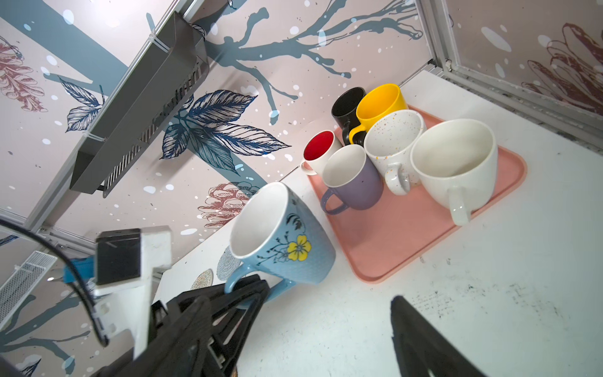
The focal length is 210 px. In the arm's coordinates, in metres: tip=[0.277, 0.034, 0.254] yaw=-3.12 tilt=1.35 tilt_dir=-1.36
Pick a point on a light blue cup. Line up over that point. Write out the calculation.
Light blue cup: at (281, 245)
Where the gripper would land: (441, 372)
Gap right in the picture ≈ -0.051 m
Gap up in the picture ≈ 0.068 m
Picture right, in the arm's axes = (cos(yaw), sin(yaw)) = (cos(-3.12), sin(-3.12)) = (-1.000, -0.022)
Picture up, in the arm's axes = (-sin(yaw), cos(yaw)) = (0.022, -1.000)
Move = gap right × picture right + gap up × picture up = -0.051 × (-1.000, -0.022) + 0.068 × (0.022, -1.000) = (0.052, -0.067) m
New position = tip + move = (0.277, 0.034) + (0.052, -0.067) = (0.329, -0.033) m
Length of the move = √(0.052² + (-0.067)²) = 0.085 m
Lined up before the move (within 0.02 m)? 0.085 ≥ 0.02, so no
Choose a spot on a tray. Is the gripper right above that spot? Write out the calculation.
Tray: at (371, 231)
Where the gripper would land: (441, 372)
Gap right in the picture ≈ -0.029 m
Gap up in the picture ≈ 0.179 m
Picture right, in the arm's axes = (cos(yaw), sin(yaw)) = (cos(-3.12), sin(-3.12)) = (-1.000, -0.022)
Picture up, in the arm's axes = (-sin(yaw), cos(yaw)) = (0.022, -1.000)
Move = gap right × picture right + gap up × picture up = -0.029 × (-1.000, -0.022) + 0.179 × (0.022, -1.000) = (0.033, -0.178) m
New position = tip + move = (0.277, 0.034) + (0.033, -0.178) = (0.310, -0.144) m
Length of the move = √(0.033² + (-0.178)²) = 0.181 m
Lined up (within 0.02 m)? 0.181 ≥ 0.02, so no
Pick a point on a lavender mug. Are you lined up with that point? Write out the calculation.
Lavender mug: at (342, 173)
Where the gripper would land: (441, 372)
Gap right in the picture ≈ -0.036 m
Gap up in the picture ≈ 0.274 m
Picture right, in the arm's axes = (cos(yaw), sin(yaw)) = (cos(-3.12), sin(-3.12)) = (-1.000, -0.022)
Picture up, in the arm's axes = (-sin(yaw), cos(yaw)) = (0.022, -1.000)
Move = gap right × picture right + gap up × picture up = -0.036 × (-1.000, -0.022) + 0.274 × (0.022, -1.000) = (0.042, -0.273) m
New position = tip + move = (0.277, 0.034) + (0.042, -0.273) = (0.319, -0.239) m
Length of the move = √(0.042² + (-0.273)²) = 0.276 m
Lined up (within 0.02 m)? 0.276 ≥ 0.02, so no
